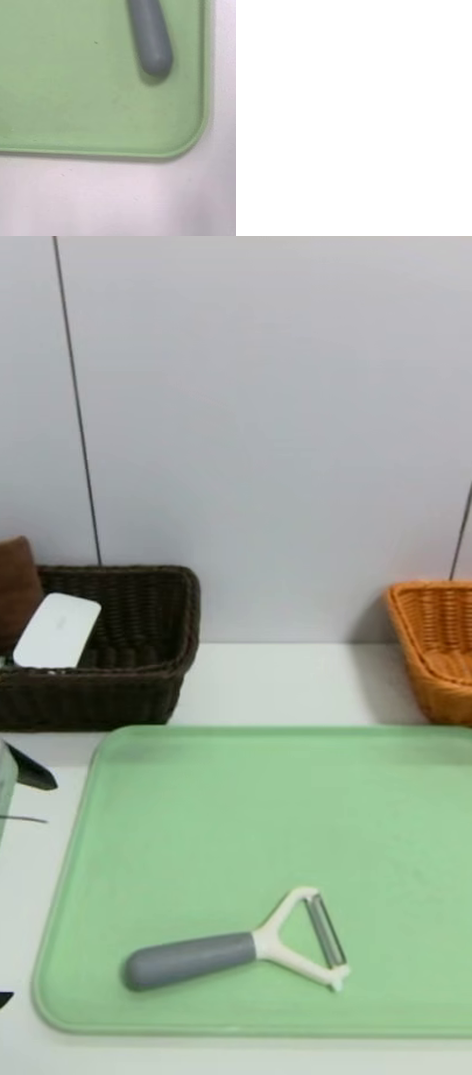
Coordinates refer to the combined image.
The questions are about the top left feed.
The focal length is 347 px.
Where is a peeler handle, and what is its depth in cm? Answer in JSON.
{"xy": [148, 26], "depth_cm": 24.1}
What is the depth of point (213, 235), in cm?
25.4
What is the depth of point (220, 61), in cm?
24.3
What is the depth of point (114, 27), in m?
0.270
